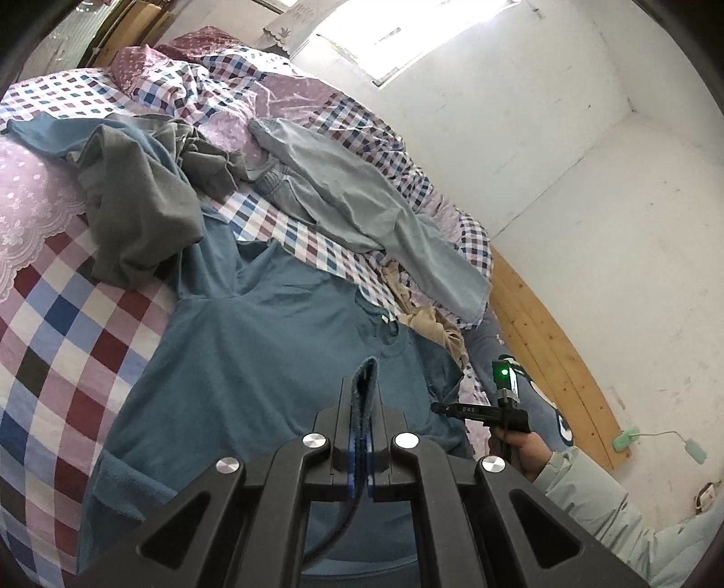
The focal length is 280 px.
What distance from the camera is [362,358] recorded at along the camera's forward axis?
1.352 feet

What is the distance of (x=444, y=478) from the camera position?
6.1 centimetres

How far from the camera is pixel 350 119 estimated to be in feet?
2.520

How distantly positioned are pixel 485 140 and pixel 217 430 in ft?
5.507

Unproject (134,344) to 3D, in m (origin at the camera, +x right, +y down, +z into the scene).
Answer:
(-0.161, 0.022, 0.155)

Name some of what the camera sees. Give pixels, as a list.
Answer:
- checked bed quilt (58, 326)

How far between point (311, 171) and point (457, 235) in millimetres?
648

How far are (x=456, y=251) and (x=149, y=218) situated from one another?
0.981 metres

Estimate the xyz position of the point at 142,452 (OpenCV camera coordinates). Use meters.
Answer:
(-0.133, 0.086, 0.120)

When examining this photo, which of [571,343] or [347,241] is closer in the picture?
[347,241]

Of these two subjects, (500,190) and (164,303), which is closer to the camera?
(164,303)

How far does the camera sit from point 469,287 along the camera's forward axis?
0.956 meters

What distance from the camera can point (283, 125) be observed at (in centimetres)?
58.2

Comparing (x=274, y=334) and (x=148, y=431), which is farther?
(x=274, y=334)

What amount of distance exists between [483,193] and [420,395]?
145.0cm

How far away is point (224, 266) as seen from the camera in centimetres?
27.5

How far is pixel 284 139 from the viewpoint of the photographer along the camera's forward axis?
1.861ft

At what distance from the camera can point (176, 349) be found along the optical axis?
0.176m
